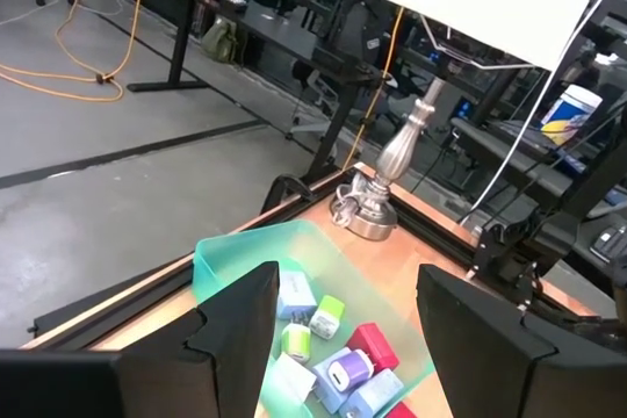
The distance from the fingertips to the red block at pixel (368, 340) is 340 millimeters.
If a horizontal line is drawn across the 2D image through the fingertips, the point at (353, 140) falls above it.
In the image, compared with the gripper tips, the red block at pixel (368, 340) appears lower.
